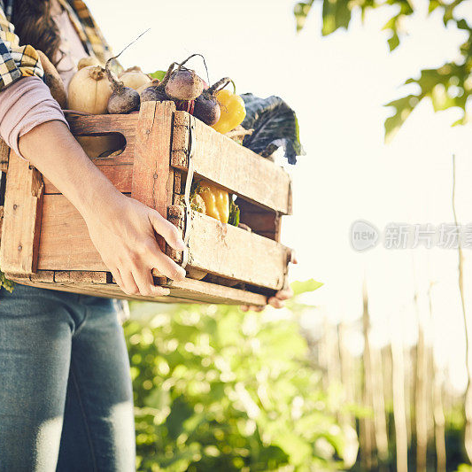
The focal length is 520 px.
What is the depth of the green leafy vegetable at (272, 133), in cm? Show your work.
Edges: (241, 94), (295, 164)
Real size ~ 20.7 cm
Size in the image = sqrt((295 - 241)**2 + (164 - 94)**2) = 88 px
Depth = focal length * real size / size in the image = 520 * 20.7 / 88 = 122.3 cm
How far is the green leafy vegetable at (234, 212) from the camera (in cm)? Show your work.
Edges: (234, 201), (232, 225)
Real size ~ 5.2 cm
Size in the image = sqrt((234 - 232)**2 + (225 - 201)**2) = 24 px
Depth = focal length * real size / size in the image = 520 * 5.2 / 24 = 112.7 cm
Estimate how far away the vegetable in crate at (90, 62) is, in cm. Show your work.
Edges: (76, 68), (101, 63)
Real size ~ 5.3 cm
Size in the image = sqrt((101 - 76)**2 + (68 - 63)**2) = 25 px
Depth = focal length * real size / size in the image = 520 * 5.3 / 25 = 110.2 cm
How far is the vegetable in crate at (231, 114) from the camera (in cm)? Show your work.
Edges: (225, 89), (225, 133)
Real size ~ 9.0 cm
Size in the image = 133 - 89 = 44 px
Depth = focal length * real size / size in the image = 520 * 9.0 / 44 = 106.4 cm
